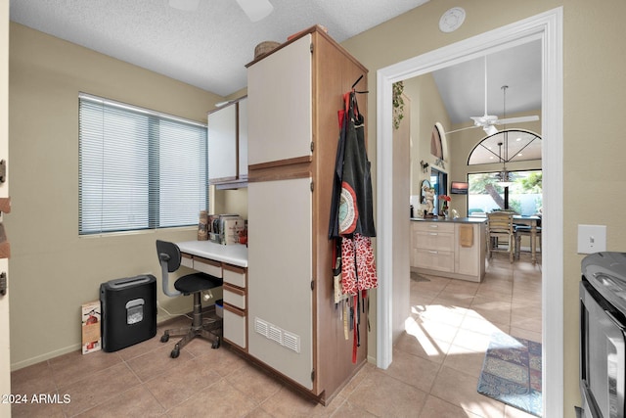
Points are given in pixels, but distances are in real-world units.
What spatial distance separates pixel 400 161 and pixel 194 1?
1.91 metres

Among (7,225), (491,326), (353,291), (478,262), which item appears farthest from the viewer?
(478,262)

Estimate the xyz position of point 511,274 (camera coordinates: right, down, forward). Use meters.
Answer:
(3.45, 1.14, 4.46)

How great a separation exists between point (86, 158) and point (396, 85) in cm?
292

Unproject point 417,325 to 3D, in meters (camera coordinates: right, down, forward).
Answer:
(1.10, 1.23, 2.71)

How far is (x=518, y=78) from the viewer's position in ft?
16.5

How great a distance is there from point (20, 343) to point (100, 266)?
706 millimetres

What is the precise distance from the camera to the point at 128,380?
187 cm

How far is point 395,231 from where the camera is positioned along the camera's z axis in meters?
2.34

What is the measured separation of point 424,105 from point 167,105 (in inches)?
173

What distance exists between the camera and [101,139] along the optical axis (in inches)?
95.1

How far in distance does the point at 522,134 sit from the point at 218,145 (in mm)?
7950

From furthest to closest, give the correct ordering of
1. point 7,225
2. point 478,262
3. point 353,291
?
point 478,262 → point 7,225 → point 353,291

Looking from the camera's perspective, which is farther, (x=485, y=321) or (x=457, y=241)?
(x=457, y=241)

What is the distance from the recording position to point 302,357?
1605 mm

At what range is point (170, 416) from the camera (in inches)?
60.5

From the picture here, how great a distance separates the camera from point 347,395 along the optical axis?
171 cm

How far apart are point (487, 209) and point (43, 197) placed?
9.12 metres

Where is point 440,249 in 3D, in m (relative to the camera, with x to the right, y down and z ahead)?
(2.18, 0.68, 4.36)

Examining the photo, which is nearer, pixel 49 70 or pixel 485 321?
pixel 49 70

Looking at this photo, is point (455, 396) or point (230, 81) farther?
point (230, 81)

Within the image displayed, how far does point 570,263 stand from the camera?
4.32 feet

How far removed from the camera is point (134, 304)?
232 centimetres
